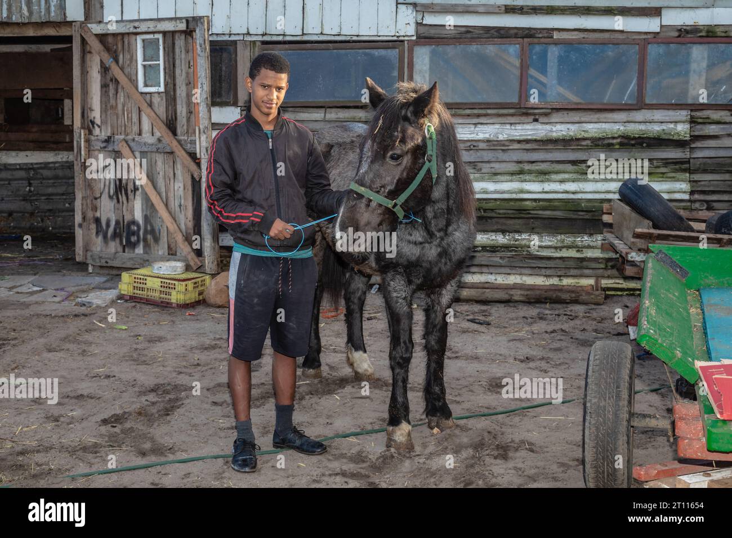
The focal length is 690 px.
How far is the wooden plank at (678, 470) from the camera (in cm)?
326.8
